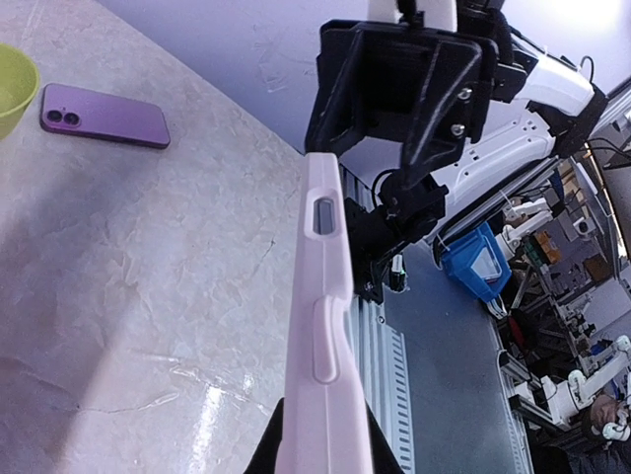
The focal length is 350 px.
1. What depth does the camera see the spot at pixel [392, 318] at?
around 46.8cm
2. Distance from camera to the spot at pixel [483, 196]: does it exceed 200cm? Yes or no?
no
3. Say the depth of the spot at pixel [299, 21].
around 50.9cm
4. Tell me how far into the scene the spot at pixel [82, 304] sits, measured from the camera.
around 19.6cm
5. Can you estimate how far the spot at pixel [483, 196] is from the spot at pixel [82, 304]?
around 73.5cm
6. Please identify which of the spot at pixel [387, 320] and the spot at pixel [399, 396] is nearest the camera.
the spot at pixel [399, 396]
